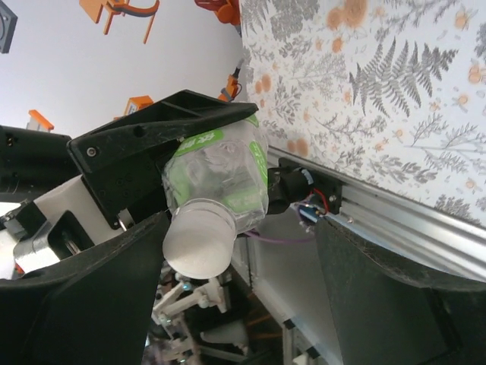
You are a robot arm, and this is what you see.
(1) Looking from the bottom of the picture upward, is the labelled bottle at (215,178) seen later than the white cap at (201,233)?
Solution: Yes
(2) If y grows downward from the top of the photo, does the white cap at (201,233) have a bigger y than the labelled bottle at (215,178)?
Solution: Yes
